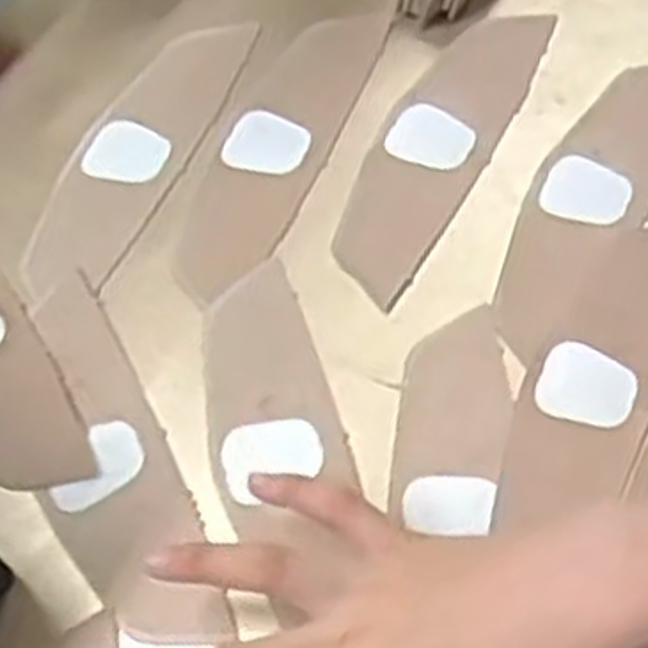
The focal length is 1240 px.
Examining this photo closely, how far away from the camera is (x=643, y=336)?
0.501 metres

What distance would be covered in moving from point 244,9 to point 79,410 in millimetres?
227

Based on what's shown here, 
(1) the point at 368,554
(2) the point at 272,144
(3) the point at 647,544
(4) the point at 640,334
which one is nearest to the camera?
(3) the point at 647,544

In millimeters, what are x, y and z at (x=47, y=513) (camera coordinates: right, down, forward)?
(-107, 74, 504)

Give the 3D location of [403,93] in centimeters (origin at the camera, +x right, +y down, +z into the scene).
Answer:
(3.8, -10.9, 58.3)

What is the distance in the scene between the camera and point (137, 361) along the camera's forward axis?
1.748 ft

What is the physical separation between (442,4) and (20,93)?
0.687 ft

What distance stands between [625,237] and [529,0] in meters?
0.143

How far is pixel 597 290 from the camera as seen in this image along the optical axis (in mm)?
518

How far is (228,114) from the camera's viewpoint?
595 mm

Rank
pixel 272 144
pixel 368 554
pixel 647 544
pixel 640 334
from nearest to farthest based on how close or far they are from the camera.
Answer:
pixel 647 544
pixel 368 554
pixel 640 334
pixel 272 144

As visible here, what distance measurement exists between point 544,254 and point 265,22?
0.193 meters

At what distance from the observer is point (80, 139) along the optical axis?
1.981ft

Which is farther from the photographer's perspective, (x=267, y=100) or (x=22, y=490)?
(x=267, y=100)

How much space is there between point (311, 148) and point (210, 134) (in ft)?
0.166

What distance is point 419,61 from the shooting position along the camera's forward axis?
1.944 ft

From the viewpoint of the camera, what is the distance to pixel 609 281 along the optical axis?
518 millimetres

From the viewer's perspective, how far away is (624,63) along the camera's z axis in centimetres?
57.5

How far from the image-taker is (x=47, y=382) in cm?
53.3

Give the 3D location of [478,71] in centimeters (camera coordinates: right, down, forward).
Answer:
(7.3, -12.0, 58.3)

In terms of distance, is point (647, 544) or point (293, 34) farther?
point (293, 34)

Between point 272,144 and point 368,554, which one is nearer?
point 368,554
